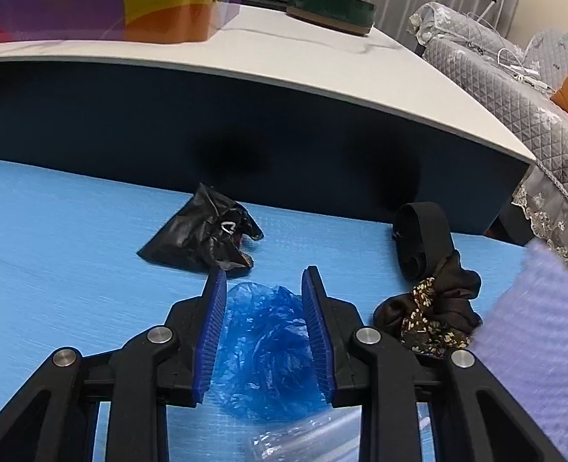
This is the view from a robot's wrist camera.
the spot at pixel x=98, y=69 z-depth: 16 cm
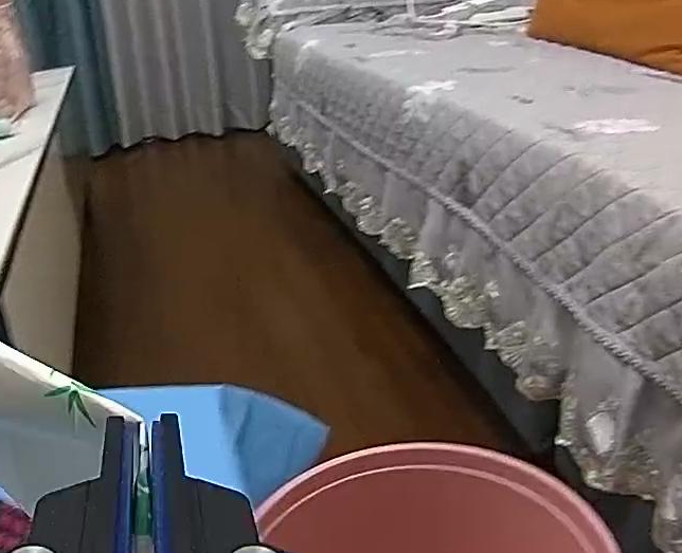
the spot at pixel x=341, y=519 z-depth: 44 cm
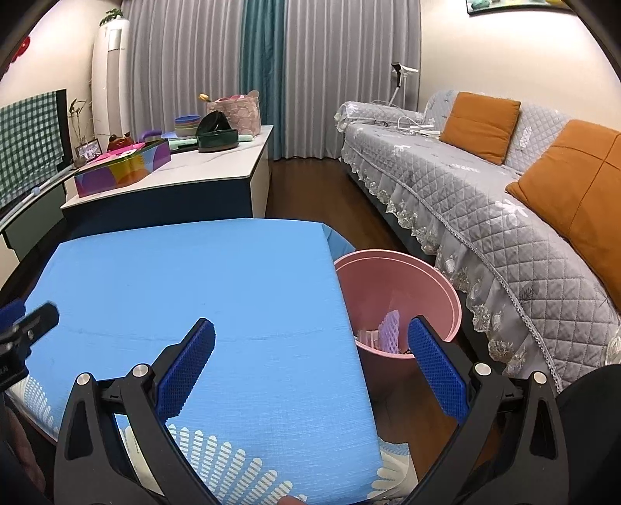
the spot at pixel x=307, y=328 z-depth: 28 cm
